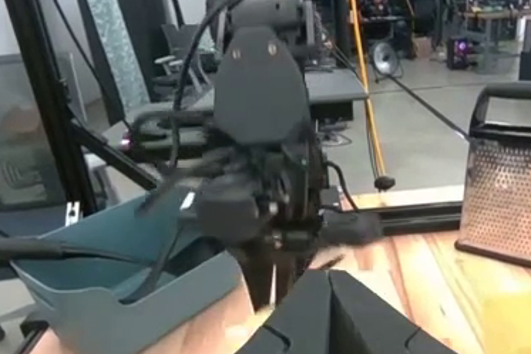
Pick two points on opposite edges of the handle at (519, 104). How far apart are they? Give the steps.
Actual size ≈ 6.6 cm
Edges: (516, 133), (522, 82)
Size in pixels = √((522 − 516)² + (133 − 82)²) = 51 px
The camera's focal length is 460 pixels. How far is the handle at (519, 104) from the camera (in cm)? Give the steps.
Depth = focal length × actual size / size in pixels = 460 × 6.6 / 51 = 59.5 cm
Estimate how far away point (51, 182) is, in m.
1.940
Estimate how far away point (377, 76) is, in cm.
637.6
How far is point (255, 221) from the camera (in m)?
0.327
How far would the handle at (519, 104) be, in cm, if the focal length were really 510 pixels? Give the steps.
Depth = focal length × actual size / size in pixels = 510 × 6.6 / 51 = 66.0 cm
